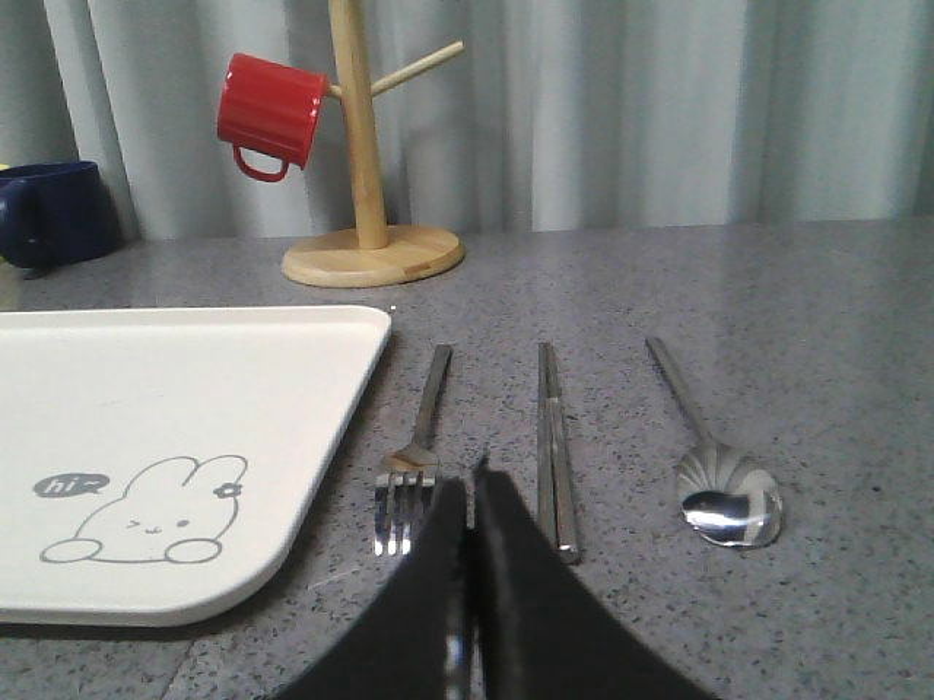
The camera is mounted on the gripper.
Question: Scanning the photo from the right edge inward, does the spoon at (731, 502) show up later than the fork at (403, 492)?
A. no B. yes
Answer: A

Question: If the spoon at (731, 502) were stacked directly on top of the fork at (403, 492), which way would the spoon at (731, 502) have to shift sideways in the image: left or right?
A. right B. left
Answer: B

